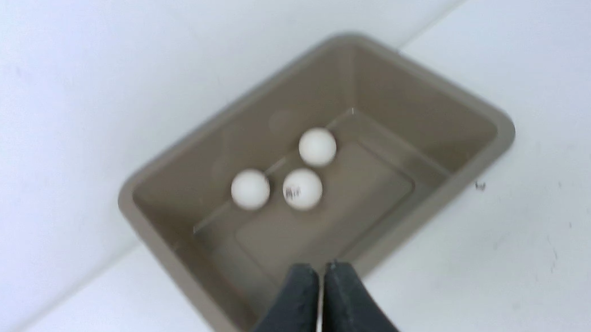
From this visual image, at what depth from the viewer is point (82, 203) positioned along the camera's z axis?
0.47 m

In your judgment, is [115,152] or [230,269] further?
[230,269]

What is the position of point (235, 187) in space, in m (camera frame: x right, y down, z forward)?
(-0.060, 0.022, 0.519)

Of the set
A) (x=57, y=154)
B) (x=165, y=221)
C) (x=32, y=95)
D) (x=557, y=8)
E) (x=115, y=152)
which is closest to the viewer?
(x=32, y=95)

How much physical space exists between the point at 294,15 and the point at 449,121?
0.18 metres

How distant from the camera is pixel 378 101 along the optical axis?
558mm

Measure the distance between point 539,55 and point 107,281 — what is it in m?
0.54

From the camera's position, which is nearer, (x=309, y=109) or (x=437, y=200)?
(x=437, y=200)

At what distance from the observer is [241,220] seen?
0.54 meters

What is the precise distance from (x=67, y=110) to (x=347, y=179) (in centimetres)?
27.4

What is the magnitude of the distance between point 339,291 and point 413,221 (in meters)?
0.31

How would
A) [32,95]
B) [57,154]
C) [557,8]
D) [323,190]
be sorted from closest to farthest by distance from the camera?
1. [32,95]
2. [57,154]
3. [323,190]
4. [557,8]

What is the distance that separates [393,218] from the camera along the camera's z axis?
0.50m

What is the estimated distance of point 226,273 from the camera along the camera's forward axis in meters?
0.50

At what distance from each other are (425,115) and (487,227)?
0.12m

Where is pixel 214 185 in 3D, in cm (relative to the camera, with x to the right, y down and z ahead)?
(-8.3, 2.0, 52.6)

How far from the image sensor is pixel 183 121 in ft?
1.61

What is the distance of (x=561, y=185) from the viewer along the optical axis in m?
0.49

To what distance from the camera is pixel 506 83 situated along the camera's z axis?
1.901 feet

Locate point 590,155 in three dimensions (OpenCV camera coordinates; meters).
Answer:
(0.293, -0.011, 0.505)

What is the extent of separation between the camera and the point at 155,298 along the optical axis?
1.651 ft

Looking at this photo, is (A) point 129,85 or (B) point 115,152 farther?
(B) point 115,152

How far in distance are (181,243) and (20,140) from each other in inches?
6.43
